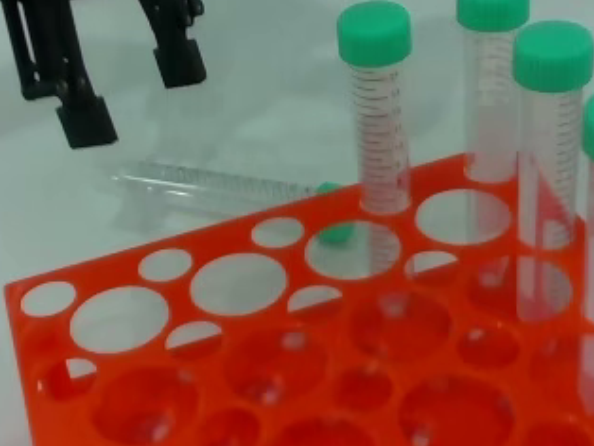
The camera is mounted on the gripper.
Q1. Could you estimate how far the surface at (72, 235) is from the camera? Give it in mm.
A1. Looks like 469 mm.

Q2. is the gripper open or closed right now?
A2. it's open

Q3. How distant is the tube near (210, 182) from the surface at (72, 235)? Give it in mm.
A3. approx 63 mm

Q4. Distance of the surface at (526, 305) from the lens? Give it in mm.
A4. Maybe 341 mm.

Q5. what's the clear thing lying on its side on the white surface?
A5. a capped plastic tube

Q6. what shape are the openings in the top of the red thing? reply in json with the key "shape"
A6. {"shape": "round"}

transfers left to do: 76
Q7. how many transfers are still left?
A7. there are 76 transfers left to do.

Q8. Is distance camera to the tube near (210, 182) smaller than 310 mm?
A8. No

